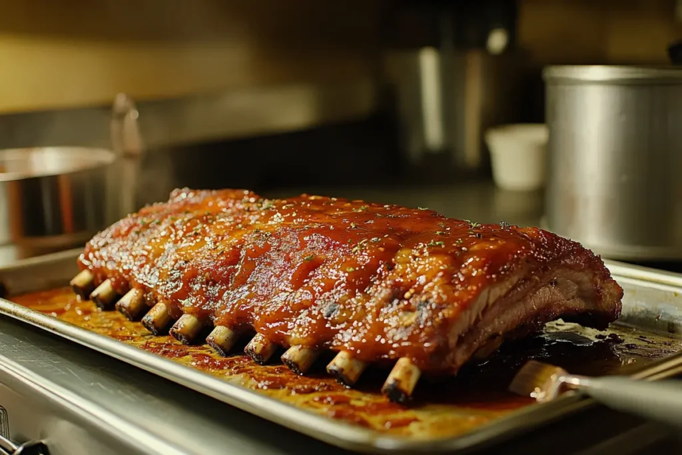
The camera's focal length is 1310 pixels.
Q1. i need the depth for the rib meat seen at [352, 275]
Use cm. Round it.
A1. About 73cm.

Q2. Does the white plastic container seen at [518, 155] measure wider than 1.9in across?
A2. Yep.

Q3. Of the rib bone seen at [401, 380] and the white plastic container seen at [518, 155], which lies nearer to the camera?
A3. The rib bone.

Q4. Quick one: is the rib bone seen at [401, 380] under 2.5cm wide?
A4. Yep.

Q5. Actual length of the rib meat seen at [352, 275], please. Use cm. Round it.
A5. About 31cm.

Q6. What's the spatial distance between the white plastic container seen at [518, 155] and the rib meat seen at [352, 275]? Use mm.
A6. About 786mm.

